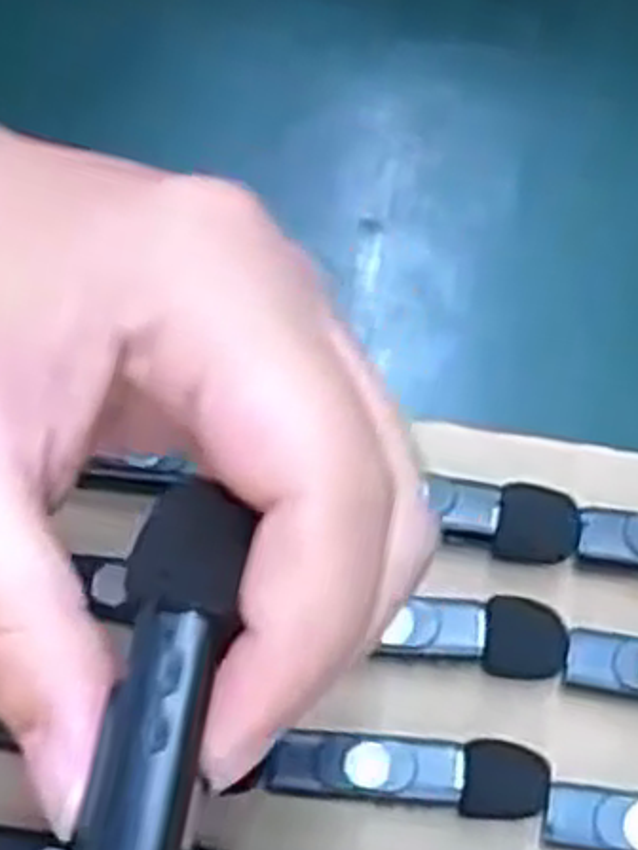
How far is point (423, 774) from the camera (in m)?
0.298
